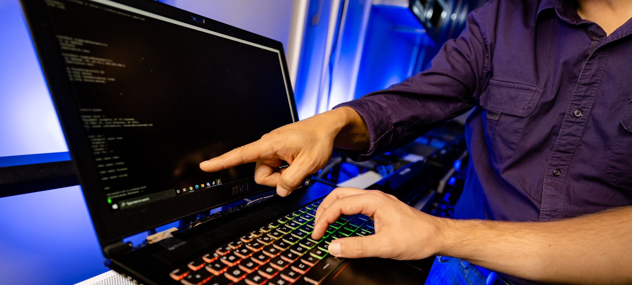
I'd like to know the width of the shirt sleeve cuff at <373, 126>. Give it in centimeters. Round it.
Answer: approx. 10 centimeters
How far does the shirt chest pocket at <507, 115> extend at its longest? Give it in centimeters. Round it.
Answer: approx. 15 centimeters
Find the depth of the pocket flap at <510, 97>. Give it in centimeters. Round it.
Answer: approx. 59 centimeters
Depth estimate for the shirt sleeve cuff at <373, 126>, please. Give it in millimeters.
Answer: approx. 563 millimeters
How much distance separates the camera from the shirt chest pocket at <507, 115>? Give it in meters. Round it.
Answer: approx. 0.60 meters
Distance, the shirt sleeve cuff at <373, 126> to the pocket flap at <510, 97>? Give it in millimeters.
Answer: approx. 253 millimeters
